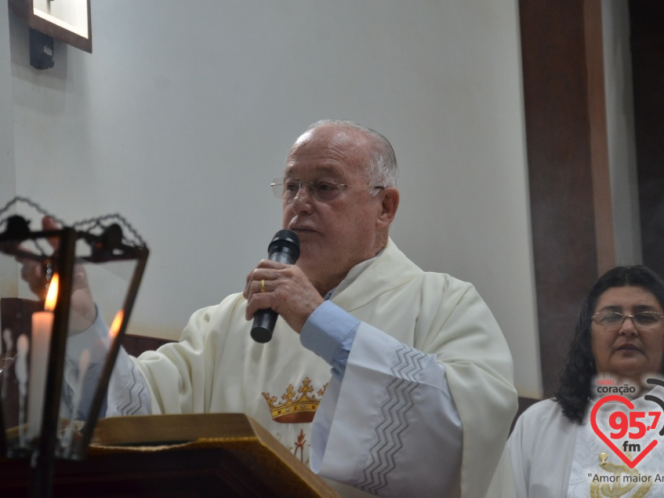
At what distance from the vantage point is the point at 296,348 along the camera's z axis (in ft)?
8.75

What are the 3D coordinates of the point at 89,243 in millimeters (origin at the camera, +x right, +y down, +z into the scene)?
(-287, -6, 1064)

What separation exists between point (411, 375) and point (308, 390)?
1.37 ft

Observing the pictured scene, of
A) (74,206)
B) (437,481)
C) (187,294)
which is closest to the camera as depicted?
(437,481)

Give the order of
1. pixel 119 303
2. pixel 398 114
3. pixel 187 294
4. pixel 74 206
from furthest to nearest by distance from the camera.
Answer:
1. pixel 398 114
2. pixel 187 294
3. pixel 74 206
4. pixel 119 303

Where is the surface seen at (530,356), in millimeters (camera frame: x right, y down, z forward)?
(1152, 624, 5230)

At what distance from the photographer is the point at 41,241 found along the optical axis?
3.30 feet

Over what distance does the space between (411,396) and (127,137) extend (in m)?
1.69

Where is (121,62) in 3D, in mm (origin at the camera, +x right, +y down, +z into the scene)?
(-792, -701, 3378)

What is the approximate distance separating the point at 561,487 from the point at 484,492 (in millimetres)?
931

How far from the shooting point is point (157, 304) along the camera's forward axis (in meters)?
3.47

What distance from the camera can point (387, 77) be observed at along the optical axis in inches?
195

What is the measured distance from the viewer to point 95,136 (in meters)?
3.22

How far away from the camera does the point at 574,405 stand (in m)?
3.34

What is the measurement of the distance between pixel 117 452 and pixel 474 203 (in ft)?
14.2

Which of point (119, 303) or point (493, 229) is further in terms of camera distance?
point (493, 229)

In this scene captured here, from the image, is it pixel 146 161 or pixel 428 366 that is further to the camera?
pixel 146 161

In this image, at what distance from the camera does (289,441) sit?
251cm

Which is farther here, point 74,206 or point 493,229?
point 493,229

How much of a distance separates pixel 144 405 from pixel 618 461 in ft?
5.47

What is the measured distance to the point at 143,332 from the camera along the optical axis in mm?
3351

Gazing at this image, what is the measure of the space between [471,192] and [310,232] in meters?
2.72

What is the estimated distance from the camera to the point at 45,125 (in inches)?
118
